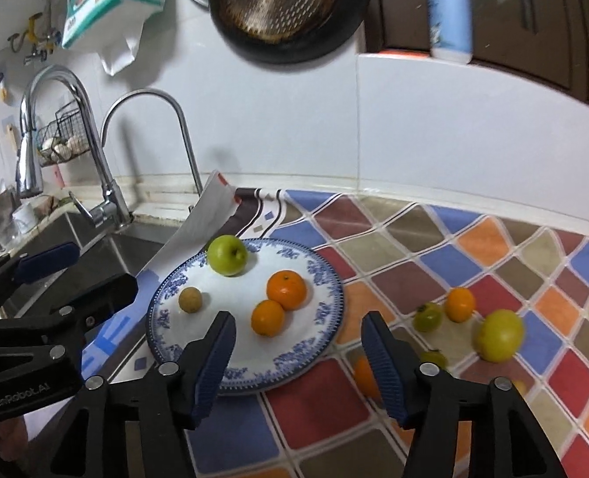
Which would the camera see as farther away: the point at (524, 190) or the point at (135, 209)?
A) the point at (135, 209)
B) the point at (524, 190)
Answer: A
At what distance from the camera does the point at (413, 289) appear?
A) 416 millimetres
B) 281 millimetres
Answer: B
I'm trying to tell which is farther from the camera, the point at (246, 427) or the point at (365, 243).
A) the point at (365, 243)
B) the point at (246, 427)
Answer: A
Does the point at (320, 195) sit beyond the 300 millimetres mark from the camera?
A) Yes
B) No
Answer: A
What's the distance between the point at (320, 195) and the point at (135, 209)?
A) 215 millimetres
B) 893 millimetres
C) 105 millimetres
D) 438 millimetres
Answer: D
